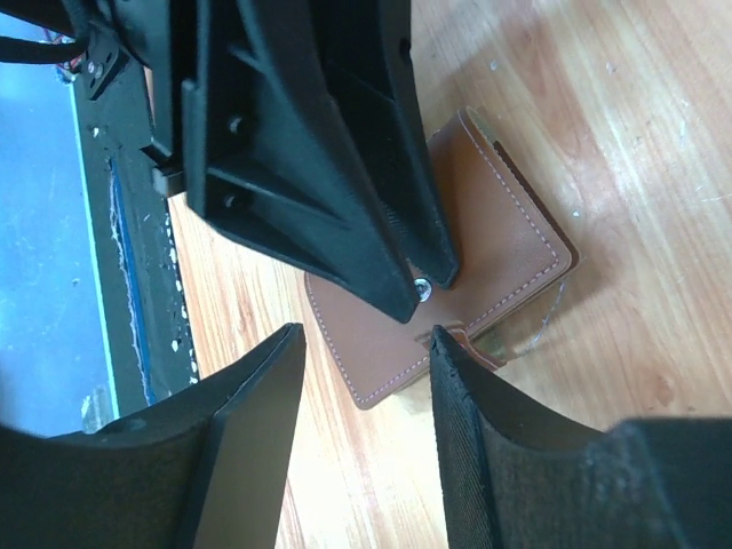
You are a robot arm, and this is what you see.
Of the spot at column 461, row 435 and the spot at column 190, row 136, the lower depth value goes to the spot at column 461, row 435.
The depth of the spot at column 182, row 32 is 14.0 cm.
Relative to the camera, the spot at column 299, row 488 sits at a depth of 26.1 cm.
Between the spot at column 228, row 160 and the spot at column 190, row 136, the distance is 1.3 cm.
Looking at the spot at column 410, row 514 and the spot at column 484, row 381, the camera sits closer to the spot at column 484, row 381.
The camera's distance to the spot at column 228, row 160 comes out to 15.7 cm.
